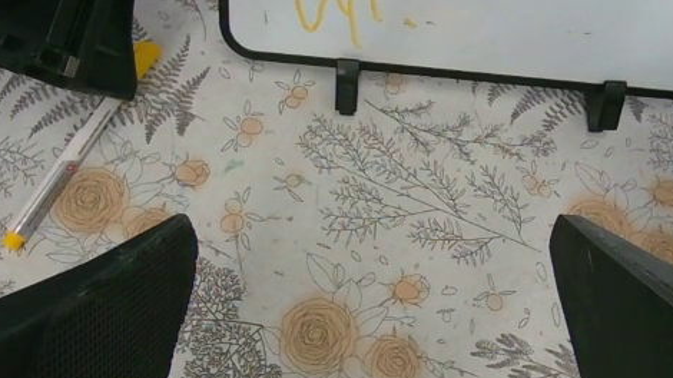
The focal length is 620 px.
1. How far does the marker sit to either side of the jaws? Report lengths in cm. Round it. Tell me briefly.
Roughly 19 cm to the left.
2. How far does the yellow cap at [152, 47] sit to either side of the jaws? Report lengths in cm. Round it. Tell me briefly.
Roughly 14 cm to the left.
